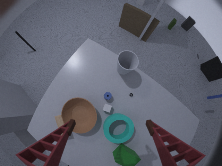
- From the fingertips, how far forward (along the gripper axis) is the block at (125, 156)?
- About 80 mm
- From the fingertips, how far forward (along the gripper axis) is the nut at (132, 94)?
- About 262 mm
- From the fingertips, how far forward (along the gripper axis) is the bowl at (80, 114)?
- About 201 mm
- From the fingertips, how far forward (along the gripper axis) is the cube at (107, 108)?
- About 206 mm
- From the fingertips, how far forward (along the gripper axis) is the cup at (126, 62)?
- About 309 mm
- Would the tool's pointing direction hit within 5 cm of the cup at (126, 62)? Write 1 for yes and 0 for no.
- 0
